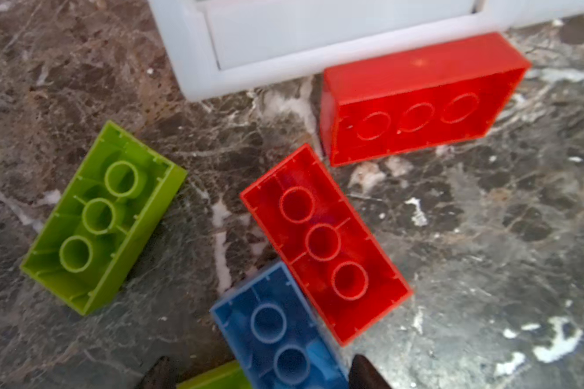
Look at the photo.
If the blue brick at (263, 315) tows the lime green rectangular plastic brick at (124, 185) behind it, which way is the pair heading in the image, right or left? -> right
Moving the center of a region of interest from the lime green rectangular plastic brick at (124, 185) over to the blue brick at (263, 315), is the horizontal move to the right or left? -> right
